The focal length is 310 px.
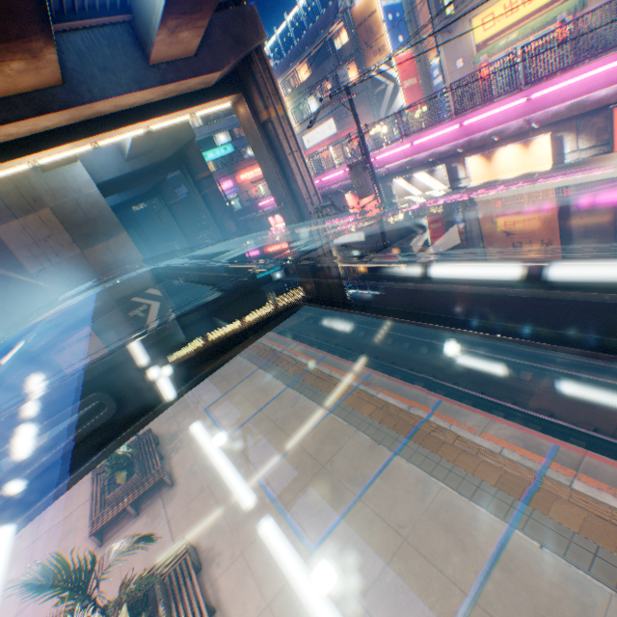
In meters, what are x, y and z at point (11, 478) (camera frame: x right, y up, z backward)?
(-1.80, -1.03, -1.87)

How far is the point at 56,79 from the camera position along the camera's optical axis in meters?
10.9

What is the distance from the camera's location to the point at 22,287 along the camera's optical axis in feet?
61.9

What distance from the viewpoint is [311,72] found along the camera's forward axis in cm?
3297

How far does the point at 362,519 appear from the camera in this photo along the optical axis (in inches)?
297

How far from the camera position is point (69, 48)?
11.2 metres

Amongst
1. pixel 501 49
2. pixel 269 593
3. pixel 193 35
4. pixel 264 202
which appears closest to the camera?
pixel 269 593

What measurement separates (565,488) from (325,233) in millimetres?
15507

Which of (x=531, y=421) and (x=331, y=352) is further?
(x=331, y=352)

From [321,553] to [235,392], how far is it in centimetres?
878

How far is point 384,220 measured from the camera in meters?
3.24

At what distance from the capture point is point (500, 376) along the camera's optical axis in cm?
1107

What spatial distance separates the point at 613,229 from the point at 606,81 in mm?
4403

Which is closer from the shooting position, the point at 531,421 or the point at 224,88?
the point at 531,421

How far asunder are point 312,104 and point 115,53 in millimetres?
27949

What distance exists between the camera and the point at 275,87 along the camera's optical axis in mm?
16031

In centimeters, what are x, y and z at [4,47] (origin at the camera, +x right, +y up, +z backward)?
(-847, 726, -859)

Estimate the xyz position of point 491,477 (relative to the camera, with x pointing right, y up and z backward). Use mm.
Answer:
(4259, -3944, -7191)

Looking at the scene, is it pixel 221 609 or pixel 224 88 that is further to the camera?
pixel 224 88

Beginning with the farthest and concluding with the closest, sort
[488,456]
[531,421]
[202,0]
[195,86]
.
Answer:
[195,86] → [202,0] → [531,421] → [488,456]

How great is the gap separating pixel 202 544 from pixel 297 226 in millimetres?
9209

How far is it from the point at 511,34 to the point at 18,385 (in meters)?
35.8

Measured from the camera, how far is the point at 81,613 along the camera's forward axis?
557 cm
